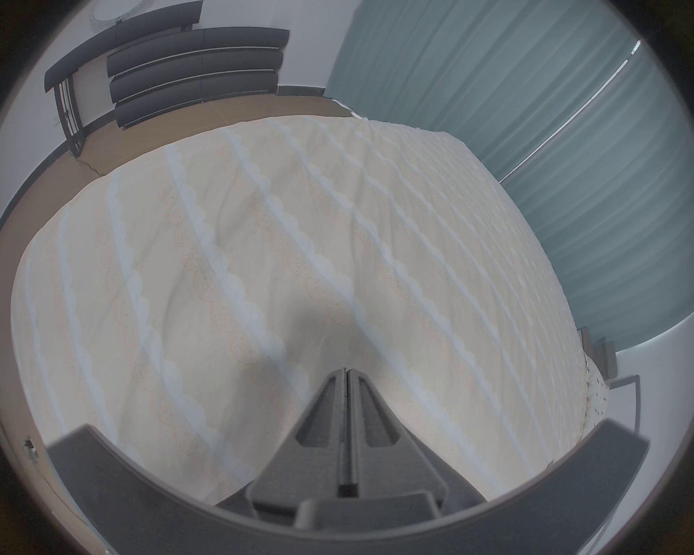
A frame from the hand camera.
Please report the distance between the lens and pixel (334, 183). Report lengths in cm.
22.0
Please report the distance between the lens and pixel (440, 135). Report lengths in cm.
59.2
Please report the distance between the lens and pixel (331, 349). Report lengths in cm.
14.3
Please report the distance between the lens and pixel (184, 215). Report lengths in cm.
13.3
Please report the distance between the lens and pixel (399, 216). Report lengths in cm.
24.1
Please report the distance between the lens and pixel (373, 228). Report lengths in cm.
21.2
